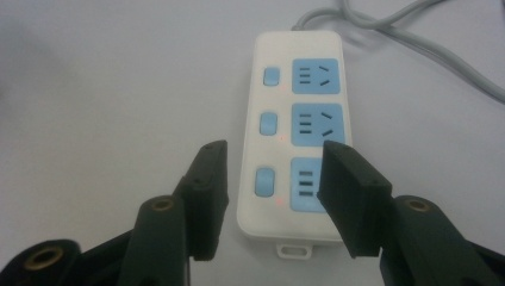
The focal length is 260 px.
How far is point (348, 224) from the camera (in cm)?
7.9
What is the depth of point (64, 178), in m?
0.21
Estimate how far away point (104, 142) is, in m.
0.22
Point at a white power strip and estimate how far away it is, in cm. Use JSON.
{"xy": [299, 110], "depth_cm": 18.0}
